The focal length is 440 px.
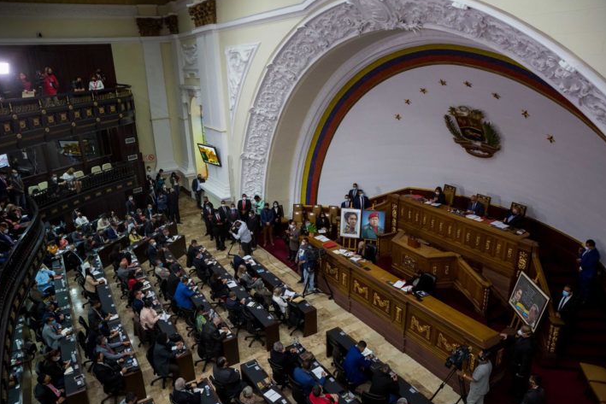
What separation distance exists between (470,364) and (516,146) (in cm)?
562

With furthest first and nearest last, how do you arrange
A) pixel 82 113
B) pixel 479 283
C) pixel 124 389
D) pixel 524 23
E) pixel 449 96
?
pixel 82 113 → pixel 449 96 → pixel 479 283 → pixel 124 389 → pixel 524 23

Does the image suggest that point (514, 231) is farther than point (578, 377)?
Yes

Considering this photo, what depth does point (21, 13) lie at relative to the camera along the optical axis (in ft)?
49.0

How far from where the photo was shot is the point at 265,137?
46.4 ft

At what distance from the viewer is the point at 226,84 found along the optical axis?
582 inches

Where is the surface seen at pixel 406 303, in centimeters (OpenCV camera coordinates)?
(200, 197, 847)

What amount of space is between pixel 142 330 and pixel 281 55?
25.9ft

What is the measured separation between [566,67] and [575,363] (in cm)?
525

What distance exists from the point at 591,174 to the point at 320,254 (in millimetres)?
6019

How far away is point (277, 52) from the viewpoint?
12.2 metres

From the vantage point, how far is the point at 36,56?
15479 millimetres

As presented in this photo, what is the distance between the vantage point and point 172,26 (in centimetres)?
1741

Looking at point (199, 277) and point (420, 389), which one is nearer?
point (420, 389)

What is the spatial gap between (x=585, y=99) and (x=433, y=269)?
17.5 feet

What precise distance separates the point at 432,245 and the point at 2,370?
9.56m

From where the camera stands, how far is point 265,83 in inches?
514

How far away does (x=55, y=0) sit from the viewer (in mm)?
15300

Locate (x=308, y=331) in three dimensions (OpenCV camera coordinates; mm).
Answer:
(126, 2739, 9219)

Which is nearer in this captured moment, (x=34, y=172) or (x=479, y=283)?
(x=479, y=283)

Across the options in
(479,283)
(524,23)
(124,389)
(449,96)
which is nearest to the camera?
(524,23)

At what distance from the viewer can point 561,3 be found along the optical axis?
240 inches

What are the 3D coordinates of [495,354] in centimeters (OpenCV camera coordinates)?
(320, 255, 729)
